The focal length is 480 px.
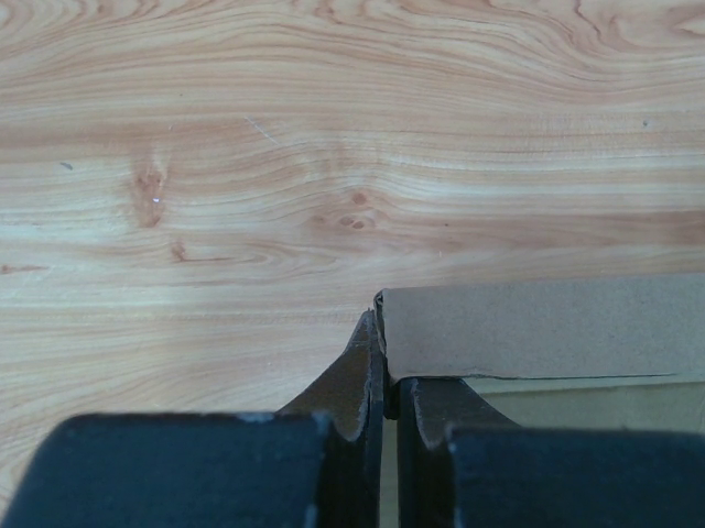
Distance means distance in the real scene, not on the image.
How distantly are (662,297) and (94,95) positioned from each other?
0.24 meters

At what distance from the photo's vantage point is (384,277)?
0.19 metres

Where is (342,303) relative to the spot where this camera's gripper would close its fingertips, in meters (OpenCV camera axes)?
(-0.016, -0.003, 0.041)

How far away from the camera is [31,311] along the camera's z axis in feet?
0.69

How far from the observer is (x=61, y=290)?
209mm

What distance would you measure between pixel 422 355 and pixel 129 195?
16.8 cm

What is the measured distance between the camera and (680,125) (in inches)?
7.25

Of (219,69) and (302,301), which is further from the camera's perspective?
(219,69)

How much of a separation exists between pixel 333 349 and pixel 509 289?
9.9cm

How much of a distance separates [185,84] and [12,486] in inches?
7.04

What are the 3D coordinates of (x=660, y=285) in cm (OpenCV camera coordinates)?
(6.5, 0.5, 9.5)

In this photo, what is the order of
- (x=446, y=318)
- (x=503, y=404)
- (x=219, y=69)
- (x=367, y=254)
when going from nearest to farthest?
(x=446, y=318)
(x=503, y=404)
(x=367, y=254)
(x=219, y=69)

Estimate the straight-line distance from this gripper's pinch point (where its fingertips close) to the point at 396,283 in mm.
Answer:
42

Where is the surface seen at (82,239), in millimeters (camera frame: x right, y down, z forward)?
(-114, -10, 213)

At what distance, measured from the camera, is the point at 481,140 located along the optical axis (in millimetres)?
196

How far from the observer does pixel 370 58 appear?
8.31 inches

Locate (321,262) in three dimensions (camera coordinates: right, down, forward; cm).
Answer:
(-1.2, -0.1, 19.5)

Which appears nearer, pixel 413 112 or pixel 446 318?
pixel 446 318

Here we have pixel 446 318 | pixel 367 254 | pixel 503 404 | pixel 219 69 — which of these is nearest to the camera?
pixel 446 318

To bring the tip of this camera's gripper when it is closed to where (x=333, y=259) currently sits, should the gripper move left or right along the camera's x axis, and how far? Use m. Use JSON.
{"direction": "left", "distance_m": 0.020}

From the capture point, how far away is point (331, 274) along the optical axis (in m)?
0.19

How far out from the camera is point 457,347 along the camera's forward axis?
0.10 m

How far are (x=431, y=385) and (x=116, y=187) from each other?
0.593ft

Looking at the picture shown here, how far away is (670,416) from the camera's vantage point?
0.533 feet

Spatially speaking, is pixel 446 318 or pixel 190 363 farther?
pixel 190 363

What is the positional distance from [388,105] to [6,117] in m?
0.17

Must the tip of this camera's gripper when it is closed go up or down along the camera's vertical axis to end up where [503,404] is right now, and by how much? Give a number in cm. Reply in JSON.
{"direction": "down", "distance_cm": 3.4}
